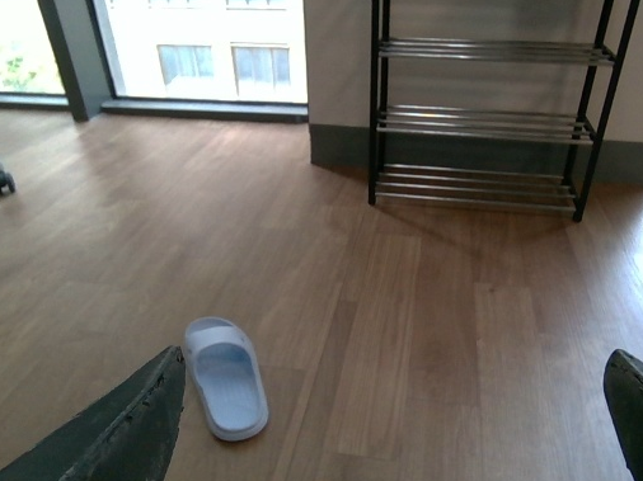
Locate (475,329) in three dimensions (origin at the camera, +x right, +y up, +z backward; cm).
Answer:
(26.5, -15.3, -85.2)

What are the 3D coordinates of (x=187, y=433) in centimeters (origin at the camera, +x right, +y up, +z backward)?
(-18.4, -26.6, -70.0)

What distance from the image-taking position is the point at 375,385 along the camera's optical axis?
0.756m

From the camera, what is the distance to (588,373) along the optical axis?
2.480ft

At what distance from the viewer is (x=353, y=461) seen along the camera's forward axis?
0.649 m

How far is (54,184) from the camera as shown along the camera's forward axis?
1.363 m

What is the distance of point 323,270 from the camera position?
1.010 meters

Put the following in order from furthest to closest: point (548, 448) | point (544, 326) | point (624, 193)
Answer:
point (624, 193) → point (544, 326) → point (548, 448)

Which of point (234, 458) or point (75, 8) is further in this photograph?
point (75, 8)

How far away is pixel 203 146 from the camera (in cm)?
159.1

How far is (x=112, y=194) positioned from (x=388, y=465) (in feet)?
3.256

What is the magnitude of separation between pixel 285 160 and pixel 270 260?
1.724 feet

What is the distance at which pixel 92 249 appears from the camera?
1.096m

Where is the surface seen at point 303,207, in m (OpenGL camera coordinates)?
(-0.044, 0.080, -1.241)

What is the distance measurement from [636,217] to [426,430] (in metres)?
0.860

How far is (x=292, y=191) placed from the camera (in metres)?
1.318

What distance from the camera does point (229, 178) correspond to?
139.0 centimetres

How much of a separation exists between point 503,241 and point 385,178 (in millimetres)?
410

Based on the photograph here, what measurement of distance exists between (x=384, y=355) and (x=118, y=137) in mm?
1241

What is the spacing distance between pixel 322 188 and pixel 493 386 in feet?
2.408

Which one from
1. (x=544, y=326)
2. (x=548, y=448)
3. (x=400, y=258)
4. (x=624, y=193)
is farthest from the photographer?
(x=624, y=193)

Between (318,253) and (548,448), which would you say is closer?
(548,448)

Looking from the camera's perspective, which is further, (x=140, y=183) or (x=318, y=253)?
(x=140, y=183)
